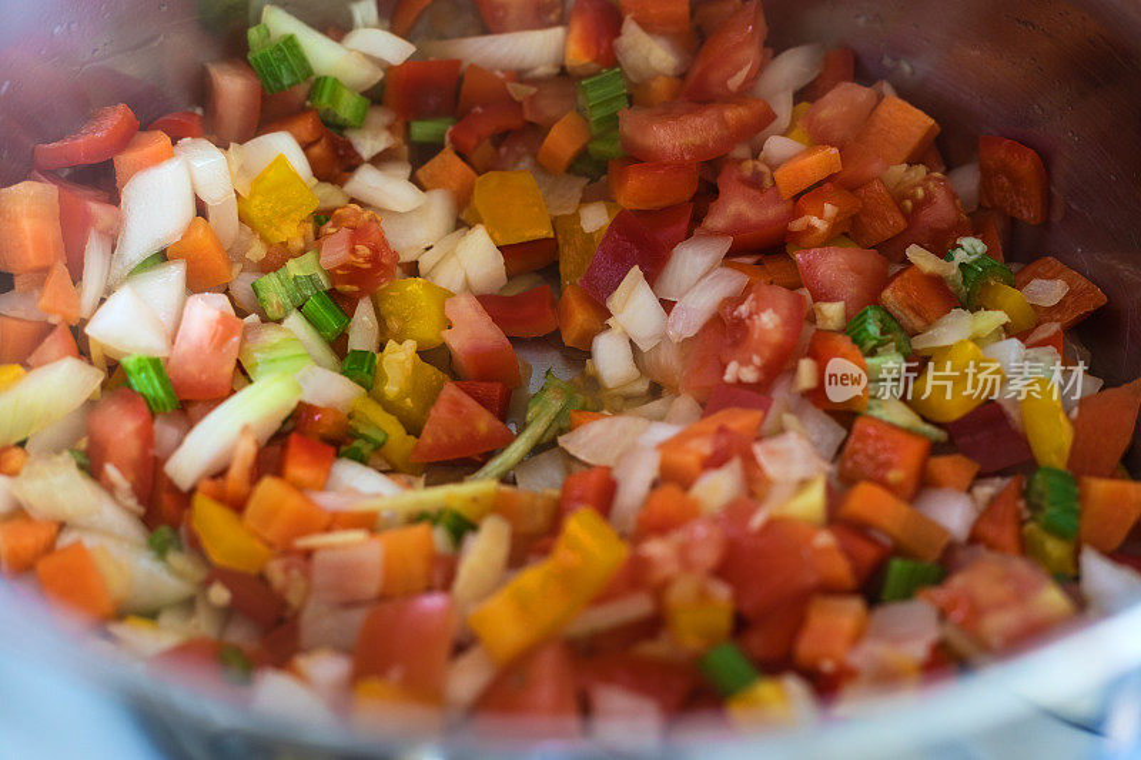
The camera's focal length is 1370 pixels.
Length of the straight line joining the white onion piece at pixel (x=505, y=50) and the diced yellow bell pepper at pixel (x=549, y=588)?
A: 10 in
B: 5 in
B: 5 in
Length of the straight line joining the spot at pixel (x=268, y=72) and the spot at pixel (x=592, y=180)?
A: 2 in
B: 1 in
C: 3 in
D: 5 in
C: 3 in
How far back from the lens is the spot at pixel (x=372, y=548)?
A: 28 in
B: 19 in
C: 13 in
D: 9 in
D: 9 in
Find the distance between the diced yellow bell pepper at pixel (x=549, y=588) and the camera.
A: 8 in
B: 4 in
A: 8 in
Which is the closer of the two, the white onion piece at pixel (x=505, y=50) or the spot at pixel (x=374, y=519)?
A: the spot at pixel (x=374, y=519)
B: the white onion piece at pixel (x=505, y=50)
A: the spot at pixel (x=374, y=519)
Is the spot at pixel (x=592, y=180) less than 7 in out from the lens?
A: Yes
B: No
B: No
How far back from the lens is the spot at pixel (x=268, y=72)?
A: 11 in
B: 16 in
C: 22 in
D: 8 in
A: 11 in
